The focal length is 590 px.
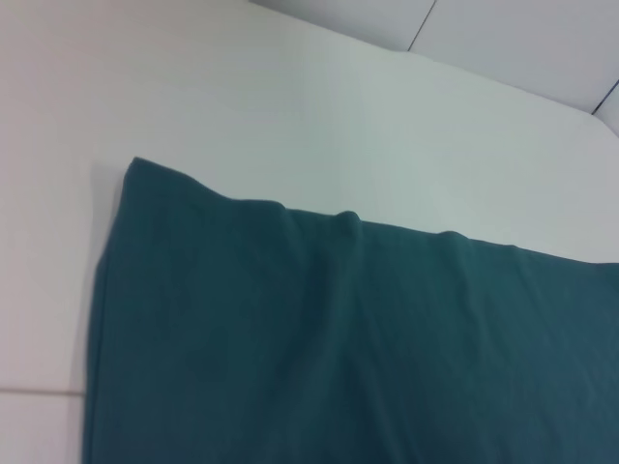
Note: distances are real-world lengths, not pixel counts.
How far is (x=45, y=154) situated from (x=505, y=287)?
370 millimetres

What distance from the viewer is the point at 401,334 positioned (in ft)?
1.33

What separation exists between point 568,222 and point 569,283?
0.13 metres

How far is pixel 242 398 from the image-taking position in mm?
316

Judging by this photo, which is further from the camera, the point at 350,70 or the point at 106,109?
the point at 350,70

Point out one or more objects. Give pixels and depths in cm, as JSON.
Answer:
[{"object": "shirt", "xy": [338, 338], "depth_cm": 37.7}]

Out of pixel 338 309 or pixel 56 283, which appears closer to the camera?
pixel 56 283

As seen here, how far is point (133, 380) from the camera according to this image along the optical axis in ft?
0.98

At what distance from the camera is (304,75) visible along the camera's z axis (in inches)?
25.75

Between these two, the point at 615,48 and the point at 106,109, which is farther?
the point at 615,48

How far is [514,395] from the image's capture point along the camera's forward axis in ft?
1.33

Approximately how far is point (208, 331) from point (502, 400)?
0.20 m

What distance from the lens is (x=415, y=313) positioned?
426 millimetres

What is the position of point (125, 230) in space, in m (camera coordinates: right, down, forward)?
(-0.111, -0.003, 0.370)

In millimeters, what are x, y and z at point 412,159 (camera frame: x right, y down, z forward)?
(113, -79, 610)

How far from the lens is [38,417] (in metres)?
0.27

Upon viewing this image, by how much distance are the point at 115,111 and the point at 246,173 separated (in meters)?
0.11

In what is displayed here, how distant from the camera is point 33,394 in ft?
0.90
